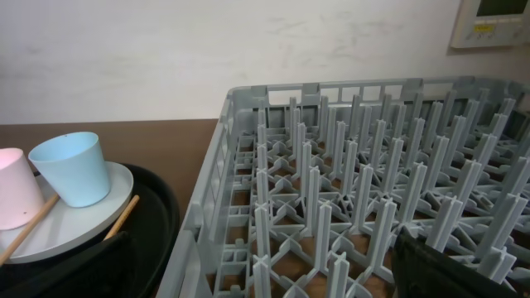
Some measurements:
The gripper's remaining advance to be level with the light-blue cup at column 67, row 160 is 0.207 m.
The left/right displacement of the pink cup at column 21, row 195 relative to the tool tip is 0.296 m left.
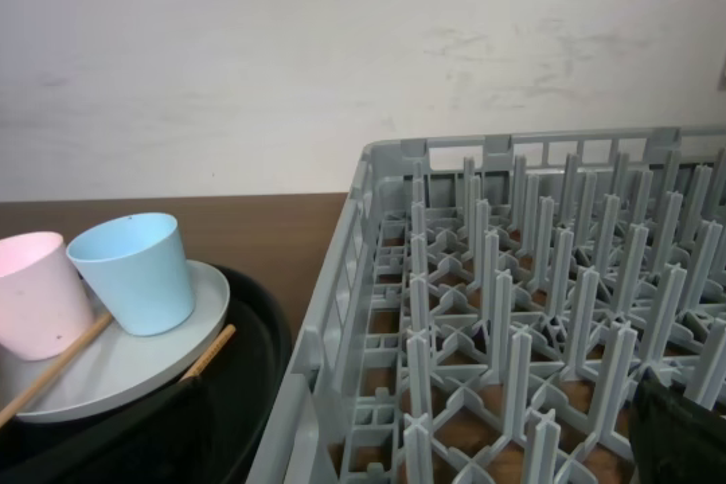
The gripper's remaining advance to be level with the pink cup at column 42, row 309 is 0.202 m.
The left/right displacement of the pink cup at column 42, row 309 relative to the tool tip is 0.288 m left.
